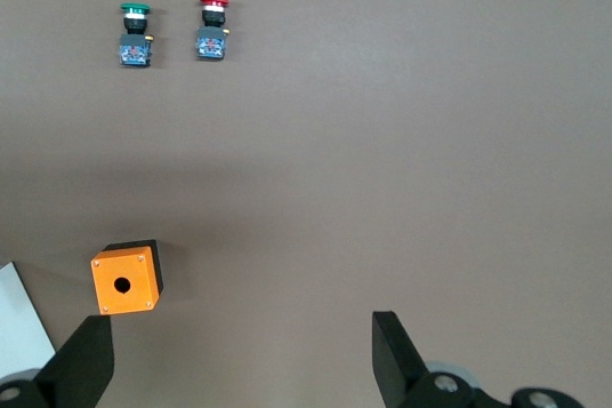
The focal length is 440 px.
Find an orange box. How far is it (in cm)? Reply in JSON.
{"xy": [126, 271], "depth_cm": 57.5}
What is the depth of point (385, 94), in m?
0.611
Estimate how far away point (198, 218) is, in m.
0.632
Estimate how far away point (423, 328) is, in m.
0.662
